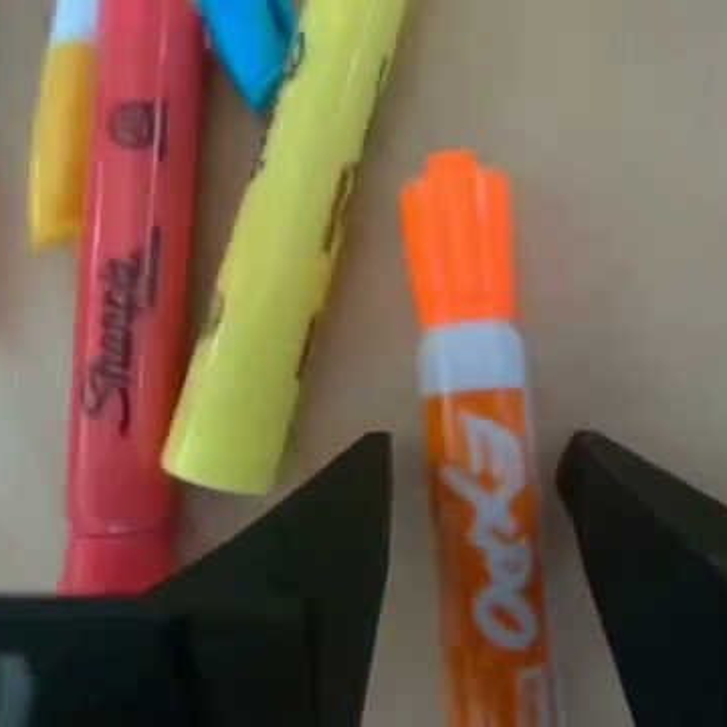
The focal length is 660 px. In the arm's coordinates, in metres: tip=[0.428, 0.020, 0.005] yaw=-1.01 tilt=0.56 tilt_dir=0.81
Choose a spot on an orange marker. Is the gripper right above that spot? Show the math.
Orange marker: at (481, 503)
Where the gripper would land: (488, 476)
Gap right in the image ≈ 0.000 m
Gap up in the image ≈ -0.004 m
Image right, in the arm's axes = (cos(yaw), sin(yaw)) = (cos(-1.01), sin(-1.01)) = (0.532, -0.847)
Image up, in the arm's axes = (-sin(yaw), cos(yaw)) = (0.847, 0.532)
Move = gap right × image right + gap up × image up = 0.000 × (0.532, -0.847) + (-0.004) × (0.847, 0.532) = (-0.003, -0.002) m
Target = tip + move = (0.428, 0.020) + (-0.003, -0.002) = (0.425, 0.018) m
Length of the move = √((-0.003)² + (-0.002)²) = 0.004 m
Lined up (within 0.02 m)? 0.004 < 0.02, so yes
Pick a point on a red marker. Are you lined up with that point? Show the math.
Red marker: at (128, 303)
Where the gripper would land: (488, 476)
Gap right in the image ≈ -0.055 m
Gap up in the image ≈ 0.026 m
Image right, in the arm's axes = (cos(yaw), sin(yaw)) = (cos(-1.01), sin(-1.01)) = (0.532, -0.847)
Image up, in the arm's axes = (-sin(yaw), cos(yaw)) = (0.847, 0.532)
Move = gap right × image right + gap up × image up = -0.055 × (0.532, -0.847) + 0.026 × (0.847, 0.532) = (-0.007, 0.060) m
Target = tip + move = (0.428, 0.020) + (-0.007, 0.060) = (0.421, 0.080) m
Length of the move = √((-0.007)² + 0.060²) = 0.060 m
Lined up (within 0.02 m)? 0.060 ≥ 0.02, so no
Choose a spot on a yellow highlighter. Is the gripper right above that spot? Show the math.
Yellow highlighter: at (283, 241)
Where the gripper would land: (488, 476)
Gap right in the image ≈ -0.029 m
Gap up in the image ≈ 0.035 m
Image right, in the arm's axes = (cos(yaw), sin(yaw)) = (cos(-1.01), sin(-1.01)) = (0.532, -0.847)
Image up, in the arm's axes = (-sin(yaw), cos(yaw)) = (0.847, 0.532)
Move = gap right × image right + gap up × image up = -0.029 × (0.532, -0.847) + 0.035 × (0.847, 0.532) = (0.014, 0.043) m
Target = tip + move = (0.428, 0.020) + (0.014, 0.043) = (0.442, 0.063) m
Length of the move = √(0.014² + 0.043²) = 0.045 m
Lined up (within 0.02 m)? 0.045 ≥ 0.02, so no
